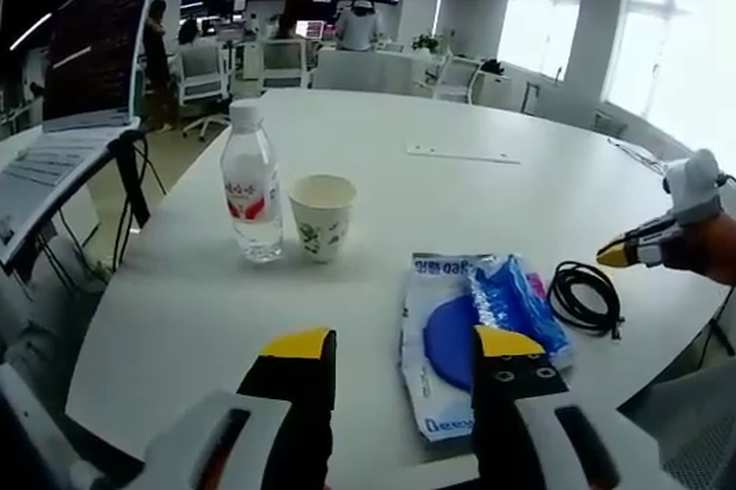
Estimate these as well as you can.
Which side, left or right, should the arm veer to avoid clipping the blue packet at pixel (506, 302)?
left

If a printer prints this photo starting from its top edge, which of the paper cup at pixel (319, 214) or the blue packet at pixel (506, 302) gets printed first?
the paper cup

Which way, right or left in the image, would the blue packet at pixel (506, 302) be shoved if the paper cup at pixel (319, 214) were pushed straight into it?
right

